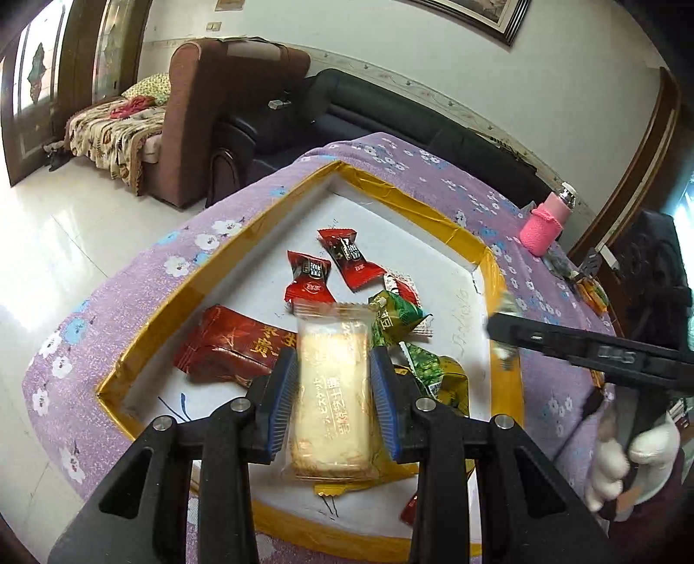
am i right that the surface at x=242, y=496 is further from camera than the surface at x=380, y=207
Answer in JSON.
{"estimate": false}
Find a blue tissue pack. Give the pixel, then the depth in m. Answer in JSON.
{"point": null, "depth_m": null}
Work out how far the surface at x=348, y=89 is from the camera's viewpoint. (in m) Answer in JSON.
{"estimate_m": 1.255}
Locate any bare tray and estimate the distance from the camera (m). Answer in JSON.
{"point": null, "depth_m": null}
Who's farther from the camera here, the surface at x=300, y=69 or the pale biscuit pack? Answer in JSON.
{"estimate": "surface at x=300, y=69"}
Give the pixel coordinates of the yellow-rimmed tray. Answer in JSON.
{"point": [486, 256]}
